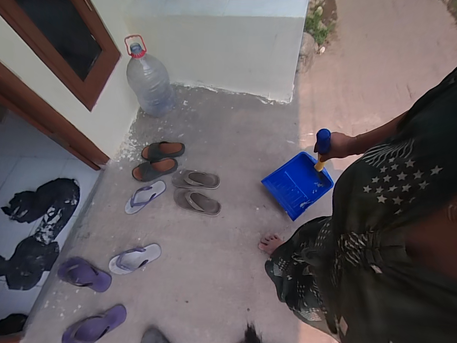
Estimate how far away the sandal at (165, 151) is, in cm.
133.6
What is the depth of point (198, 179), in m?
1.26
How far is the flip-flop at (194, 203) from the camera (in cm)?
121.5
